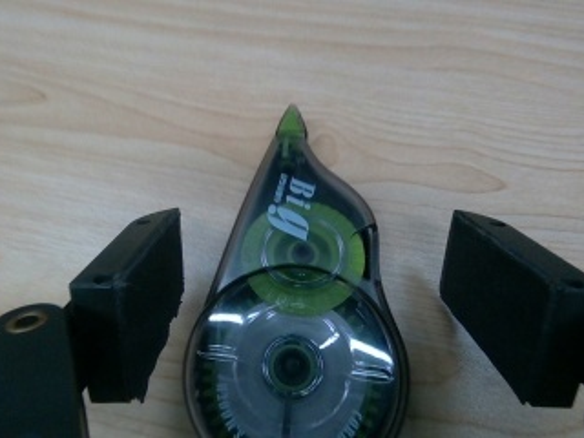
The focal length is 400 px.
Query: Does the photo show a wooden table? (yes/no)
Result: Yes.
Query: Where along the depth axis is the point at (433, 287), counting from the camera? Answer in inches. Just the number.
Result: 4.4
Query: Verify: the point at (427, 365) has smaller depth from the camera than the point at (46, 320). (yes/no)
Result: No.
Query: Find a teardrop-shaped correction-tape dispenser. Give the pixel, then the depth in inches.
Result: (298, 320), 3.6 inches
